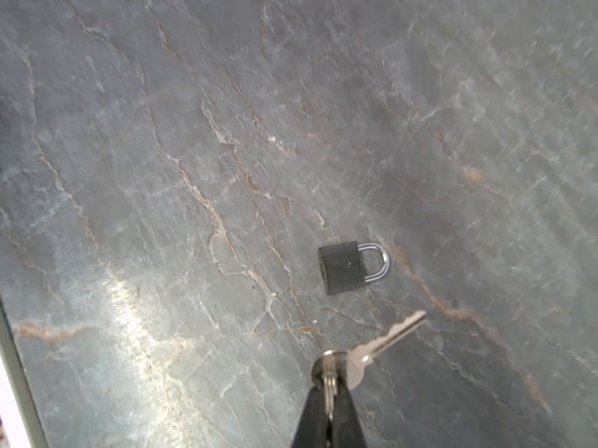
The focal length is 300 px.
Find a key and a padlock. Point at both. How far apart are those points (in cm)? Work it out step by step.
Key: at (364, 353), depth ≈ 20.7 cm
Padlock: at (346, 275), depth ≈ 21.1 cm
Offset in the image plane ≈ 5.1 cm
Depth offset = 21.1 − 20.7 = 0.4 cm
Straight-line distance = √(offset in the image plane² + depth offset²) = √(5.1² + 0.4²) = 5.1 cm
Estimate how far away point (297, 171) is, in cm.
23.4
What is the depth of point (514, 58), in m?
0.303
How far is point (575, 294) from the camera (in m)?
0.257
